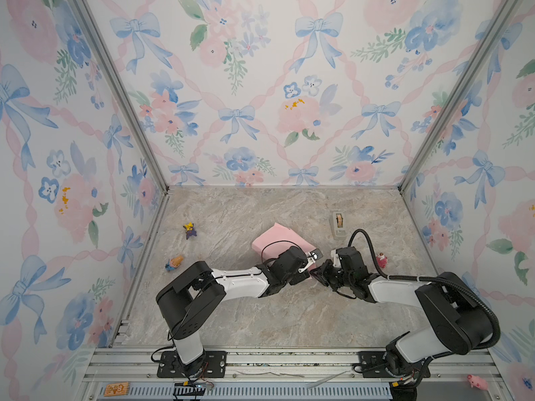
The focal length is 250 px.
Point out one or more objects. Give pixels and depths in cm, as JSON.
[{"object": "pink pig toy", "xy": [473, 380], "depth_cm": 71.3}, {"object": "purple yellow toy figure", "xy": [190, 231], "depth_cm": 104.4}, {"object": "aluminium front rail frame", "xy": [467, 374], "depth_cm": 73.3}, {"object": "orange blue toy figure", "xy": [174, 263], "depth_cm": 94.5}]
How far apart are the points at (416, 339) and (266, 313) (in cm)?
45.1
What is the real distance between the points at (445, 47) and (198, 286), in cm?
104.4
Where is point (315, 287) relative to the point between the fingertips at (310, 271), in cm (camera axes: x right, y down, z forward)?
1.7, 5.4, -1.1
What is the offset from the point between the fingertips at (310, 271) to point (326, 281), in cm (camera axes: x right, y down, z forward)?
3.7, 1.0, -9.3
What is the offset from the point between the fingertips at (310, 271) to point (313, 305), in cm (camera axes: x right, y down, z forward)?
0.0, 10.6, -5.7
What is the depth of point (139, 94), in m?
0.93
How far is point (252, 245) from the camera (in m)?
0.96
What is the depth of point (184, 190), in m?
1.24
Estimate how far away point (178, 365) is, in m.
0.70
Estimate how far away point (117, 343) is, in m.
0.82
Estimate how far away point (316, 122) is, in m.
1.03
